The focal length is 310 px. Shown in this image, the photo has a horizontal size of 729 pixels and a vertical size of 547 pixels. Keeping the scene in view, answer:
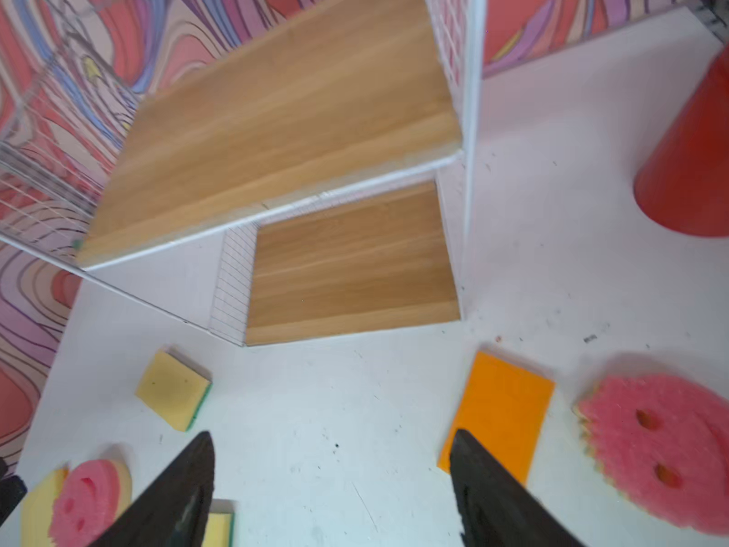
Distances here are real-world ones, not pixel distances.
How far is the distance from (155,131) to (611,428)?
46.7 centimetres

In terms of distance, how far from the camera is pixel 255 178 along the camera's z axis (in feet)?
0.656

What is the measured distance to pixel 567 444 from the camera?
12.03 inches

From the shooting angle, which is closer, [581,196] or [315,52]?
[315,52]

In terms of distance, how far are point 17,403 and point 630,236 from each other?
1.006 m

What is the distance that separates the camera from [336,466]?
34.6cm

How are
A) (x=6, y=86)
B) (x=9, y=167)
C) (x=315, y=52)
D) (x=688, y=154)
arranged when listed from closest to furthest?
(x=315, y=52) → (x=688, y=154) → (x=6, y=86) → (x=9, y=167)

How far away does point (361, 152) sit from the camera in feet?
0.559

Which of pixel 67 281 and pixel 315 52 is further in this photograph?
pixel 67 281

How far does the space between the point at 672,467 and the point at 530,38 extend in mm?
529

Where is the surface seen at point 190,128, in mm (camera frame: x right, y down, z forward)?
(-155, -120, 254)

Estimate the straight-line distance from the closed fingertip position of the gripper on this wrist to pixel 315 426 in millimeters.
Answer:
305

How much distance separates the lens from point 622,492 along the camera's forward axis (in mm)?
260

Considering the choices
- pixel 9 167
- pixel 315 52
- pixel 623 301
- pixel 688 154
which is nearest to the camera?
pixel 315 52

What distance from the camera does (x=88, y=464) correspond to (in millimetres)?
389

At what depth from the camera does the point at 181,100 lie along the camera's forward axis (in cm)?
27.8

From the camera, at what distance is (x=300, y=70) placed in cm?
23.1

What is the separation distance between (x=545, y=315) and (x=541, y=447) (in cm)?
12.2

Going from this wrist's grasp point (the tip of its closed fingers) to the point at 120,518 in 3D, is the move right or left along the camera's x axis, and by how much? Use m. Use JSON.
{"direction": "left", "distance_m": 0.041}

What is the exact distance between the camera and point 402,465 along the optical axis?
0.331m

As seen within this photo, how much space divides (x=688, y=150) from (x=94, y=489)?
0.741m

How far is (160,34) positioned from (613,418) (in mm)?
709

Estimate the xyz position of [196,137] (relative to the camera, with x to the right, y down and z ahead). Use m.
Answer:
(-0.143, -0.108, 0.245)

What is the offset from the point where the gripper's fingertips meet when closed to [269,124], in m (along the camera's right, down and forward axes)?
(-0.060, -0.152, 0.122)

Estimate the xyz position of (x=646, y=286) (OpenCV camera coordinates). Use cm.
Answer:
(27.9, 1.2, 34.1)

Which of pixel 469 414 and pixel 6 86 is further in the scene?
pixel 6 86

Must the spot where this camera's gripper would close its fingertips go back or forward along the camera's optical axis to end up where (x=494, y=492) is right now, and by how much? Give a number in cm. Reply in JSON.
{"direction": "back", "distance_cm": 2.0}
